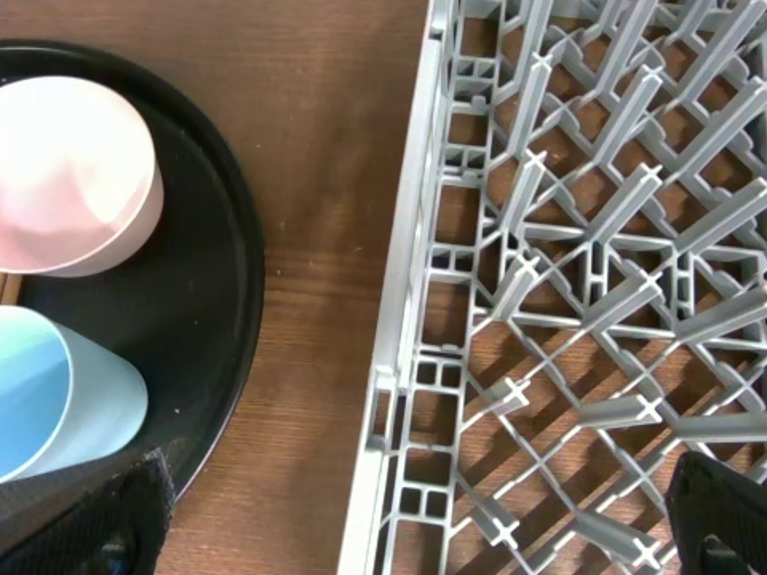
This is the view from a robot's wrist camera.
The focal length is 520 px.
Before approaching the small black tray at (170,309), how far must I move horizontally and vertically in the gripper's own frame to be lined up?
Left 150 millimetres, then down 73 millimetres.
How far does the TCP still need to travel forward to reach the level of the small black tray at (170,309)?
Approx. 209 millimetres.
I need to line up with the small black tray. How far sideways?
Left 150 millimetres.
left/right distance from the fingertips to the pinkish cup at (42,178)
Left 240 millimetres.
